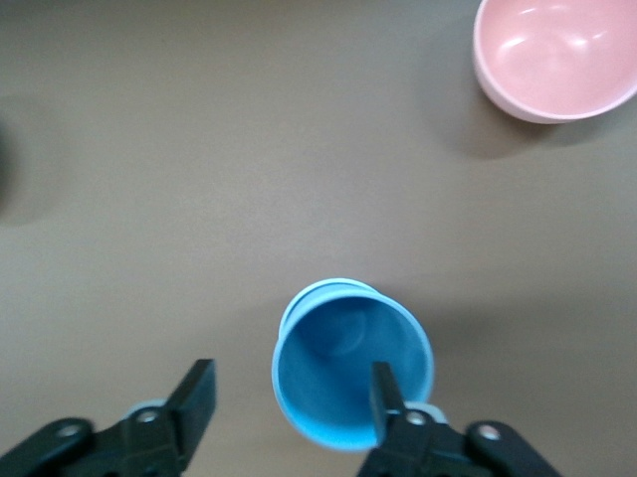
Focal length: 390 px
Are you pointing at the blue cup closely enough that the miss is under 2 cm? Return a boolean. False
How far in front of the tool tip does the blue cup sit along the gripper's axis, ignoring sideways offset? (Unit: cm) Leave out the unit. 17
